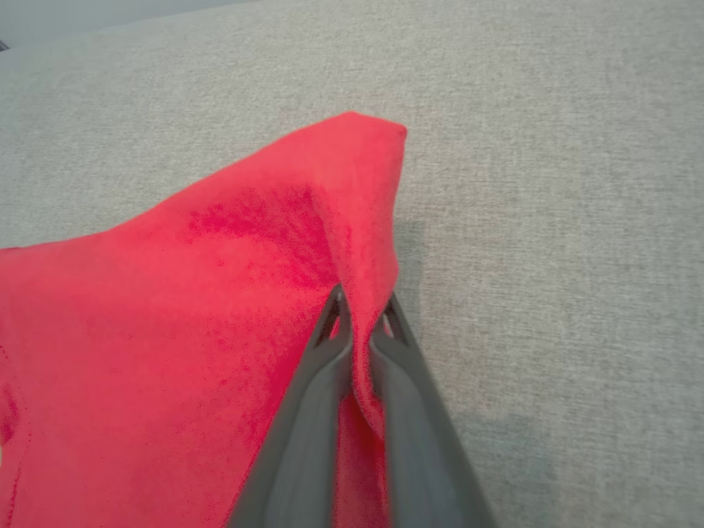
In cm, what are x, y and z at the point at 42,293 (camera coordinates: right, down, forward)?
(-15.3, 1.5, 17.2)

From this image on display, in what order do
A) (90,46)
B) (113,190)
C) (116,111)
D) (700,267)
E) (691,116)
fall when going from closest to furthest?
(700,267)
(691,116)
(113,190)
(116,111)
(90,46)

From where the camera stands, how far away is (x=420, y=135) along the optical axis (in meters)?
0.185

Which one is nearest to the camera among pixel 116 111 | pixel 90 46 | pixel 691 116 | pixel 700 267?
pixel 700 267

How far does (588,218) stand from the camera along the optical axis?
5.98 inches

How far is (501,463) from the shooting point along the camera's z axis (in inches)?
5.08

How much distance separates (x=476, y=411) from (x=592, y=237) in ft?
0.279

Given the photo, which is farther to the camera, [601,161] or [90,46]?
[90,46]

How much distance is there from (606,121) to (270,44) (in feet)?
0.693

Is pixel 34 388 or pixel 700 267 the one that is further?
pixel 34 388

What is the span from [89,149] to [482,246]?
262 mm

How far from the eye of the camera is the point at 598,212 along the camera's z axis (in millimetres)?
152

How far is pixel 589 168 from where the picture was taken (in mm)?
160

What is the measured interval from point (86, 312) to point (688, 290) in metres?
0.255

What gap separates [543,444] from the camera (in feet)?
0.421

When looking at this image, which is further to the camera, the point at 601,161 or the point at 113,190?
the point at 113,190

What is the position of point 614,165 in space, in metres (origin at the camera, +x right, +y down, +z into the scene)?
(0.116, -0.044, 0.158)

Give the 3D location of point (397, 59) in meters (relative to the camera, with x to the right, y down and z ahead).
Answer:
(0.027, -0.121, 0.213)

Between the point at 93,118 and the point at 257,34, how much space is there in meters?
0.134

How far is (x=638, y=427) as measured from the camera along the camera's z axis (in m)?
0.124

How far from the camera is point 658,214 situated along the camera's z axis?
0.482 ft

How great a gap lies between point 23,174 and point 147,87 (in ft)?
0.358

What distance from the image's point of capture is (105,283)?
0.170 meters
